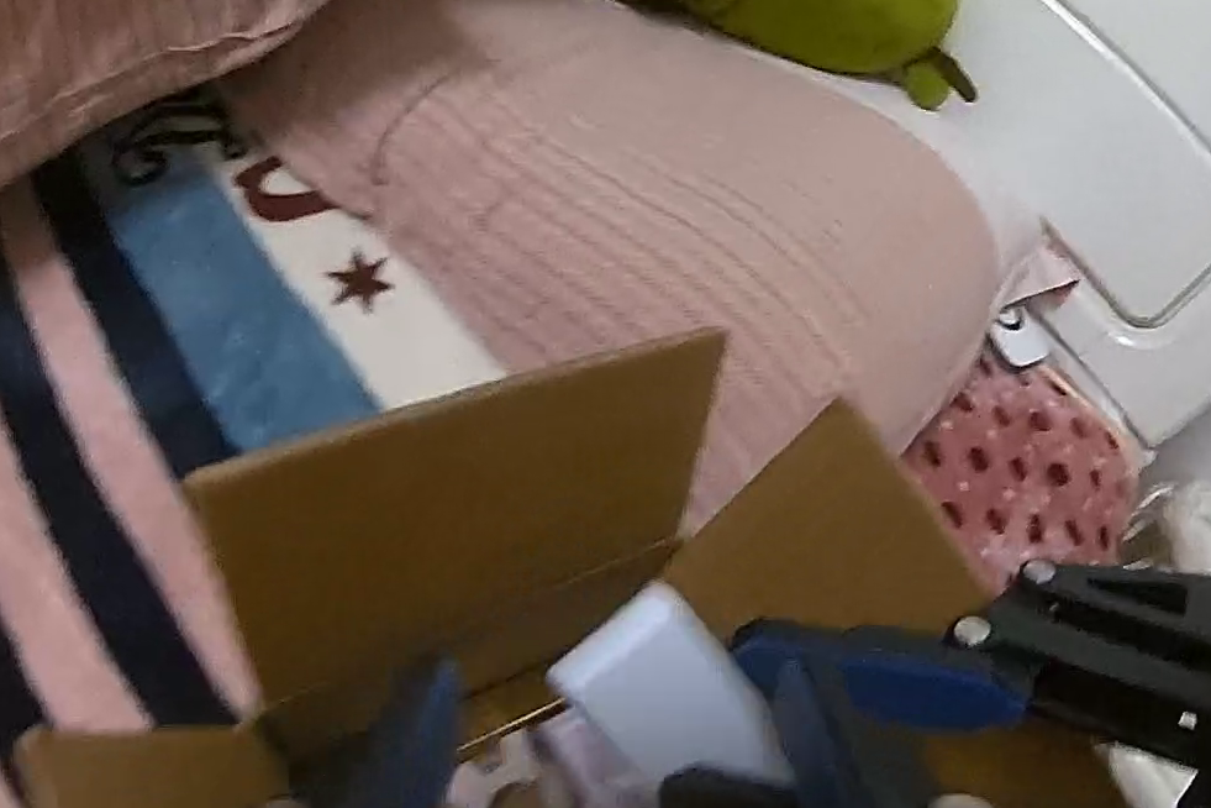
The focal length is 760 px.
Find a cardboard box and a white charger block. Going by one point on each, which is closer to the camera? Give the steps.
Cardboard box: pixel (484, 525), depth ≈ 16.8 cm
White charger block: pixel (656, 682), depth ≈ 13.0 cm
Depths: 13.0 < 16.8
Closer: white charger block
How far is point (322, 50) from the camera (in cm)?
36.2
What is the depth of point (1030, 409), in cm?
50.4
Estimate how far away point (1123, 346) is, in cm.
52.3
